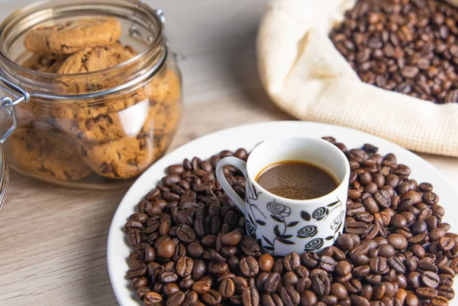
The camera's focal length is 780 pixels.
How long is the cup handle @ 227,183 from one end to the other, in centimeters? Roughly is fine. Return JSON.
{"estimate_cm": 3}

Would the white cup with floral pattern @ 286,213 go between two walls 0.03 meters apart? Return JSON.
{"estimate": false}

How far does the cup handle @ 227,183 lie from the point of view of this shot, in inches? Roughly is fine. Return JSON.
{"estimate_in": 18}

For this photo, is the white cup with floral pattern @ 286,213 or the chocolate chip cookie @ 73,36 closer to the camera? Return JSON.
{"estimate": "white cup with floral pattern"}

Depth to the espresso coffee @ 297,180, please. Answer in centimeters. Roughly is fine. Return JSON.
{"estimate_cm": 47}

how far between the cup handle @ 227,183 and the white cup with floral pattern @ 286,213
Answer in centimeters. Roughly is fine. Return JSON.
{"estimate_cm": 5}

